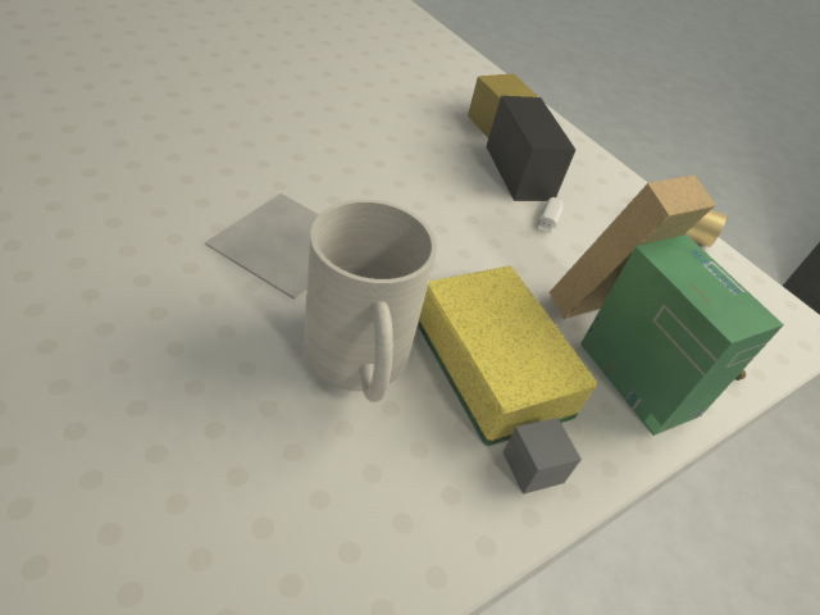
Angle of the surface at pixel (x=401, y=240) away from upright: 0 degrees
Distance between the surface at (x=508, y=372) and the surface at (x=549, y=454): 2 inches
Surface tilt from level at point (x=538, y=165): 90 degrees
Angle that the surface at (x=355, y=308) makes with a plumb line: 0 degrees
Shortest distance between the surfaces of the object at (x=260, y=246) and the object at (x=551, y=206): 6 inches
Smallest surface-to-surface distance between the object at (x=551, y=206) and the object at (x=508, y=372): 4 inches
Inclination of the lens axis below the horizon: 46 degrees
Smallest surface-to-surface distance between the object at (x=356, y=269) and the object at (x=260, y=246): 1 inch
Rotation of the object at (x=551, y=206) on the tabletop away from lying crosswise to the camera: 68 degrees
